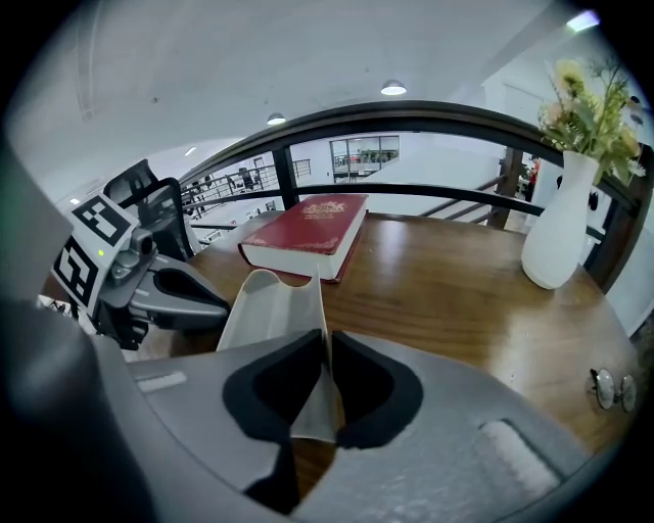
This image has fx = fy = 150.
In camera coordinates, the spot at pixel (x=251, y=155) has a depth of 506 millimeters.
The direct distance between the spot at pixel (x=207, y=348) and the spot at pixel (x=444, y=317) works out to 268 millimeters.
Seen from the camera, the spot at pixel (x=412, y=200) lies at a depth of 1590 millimeters.
